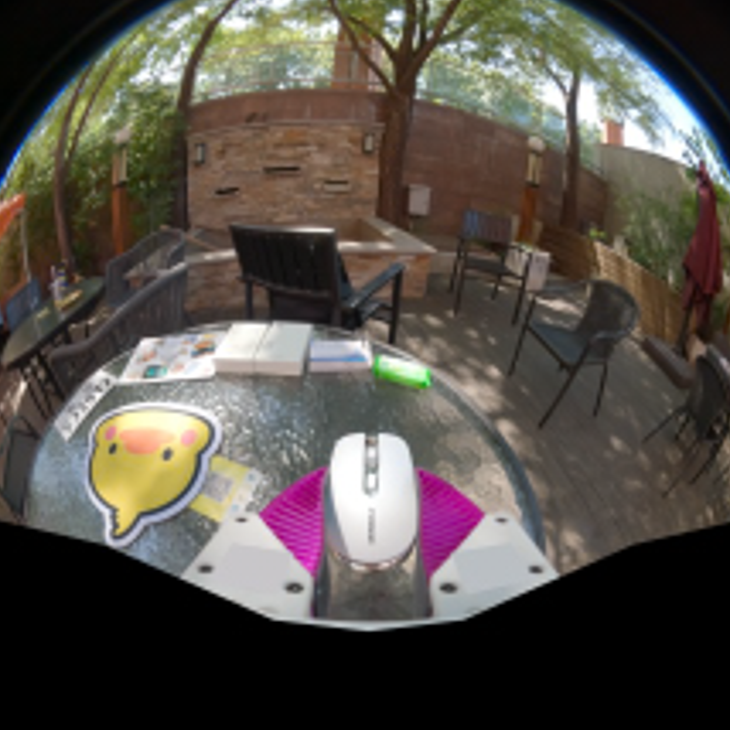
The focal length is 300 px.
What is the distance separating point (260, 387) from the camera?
1.435 ft

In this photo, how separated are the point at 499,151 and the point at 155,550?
566.1 centimetres

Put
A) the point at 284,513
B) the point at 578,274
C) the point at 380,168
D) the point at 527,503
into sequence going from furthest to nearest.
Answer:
the point at 578,274 → the point at 380,168 → the point at 527,503 → the point at 284,513

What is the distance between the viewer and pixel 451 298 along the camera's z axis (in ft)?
8.718

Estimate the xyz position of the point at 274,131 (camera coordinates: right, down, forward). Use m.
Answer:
(-1.172, -2.980, 2.786)

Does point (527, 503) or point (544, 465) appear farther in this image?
point (544, 465)

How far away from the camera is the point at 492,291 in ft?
9.600

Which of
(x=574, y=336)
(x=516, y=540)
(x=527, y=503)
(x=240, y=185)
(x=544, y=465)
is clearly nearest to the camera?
(x=516, y=540)

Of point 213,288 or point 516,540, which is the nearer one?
point 516,540

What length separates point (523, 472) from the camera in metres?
0.329

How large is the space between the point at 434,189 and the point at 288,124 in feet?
7.883

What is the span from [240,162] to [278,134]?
600 millimetres

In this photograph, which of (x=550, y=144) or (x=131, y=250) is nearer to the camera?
(x=131, y=250)

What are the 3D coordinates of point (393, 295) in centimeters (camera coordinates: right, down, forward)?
(13.4, -32.4, 135.4)

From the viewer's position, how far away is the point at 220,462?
31.9 centimetres

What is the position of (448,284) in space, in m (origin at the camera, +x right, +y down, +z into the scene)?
(0.871, -0.836, 2.959)

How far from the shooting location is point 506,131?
133.46 inches

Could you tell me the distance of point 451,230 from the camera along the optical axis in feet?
14.378

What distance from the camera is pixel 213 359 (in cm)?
44.7

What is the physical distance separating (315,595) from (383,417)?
0.342m

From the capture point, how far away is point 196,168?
9.094 ft

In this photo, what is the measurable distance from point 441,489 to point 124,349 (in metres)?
0.860

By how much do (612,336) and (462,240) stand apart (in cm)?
175.6
